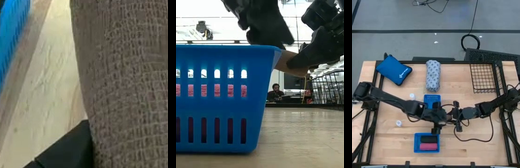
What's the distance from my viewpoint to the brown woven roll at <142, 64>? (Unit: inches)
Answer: 3.4
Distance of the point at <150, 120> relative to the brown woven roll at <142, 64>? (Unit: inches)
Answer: 0.6
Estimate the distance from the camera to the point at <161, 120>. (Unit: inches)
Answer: 3.1
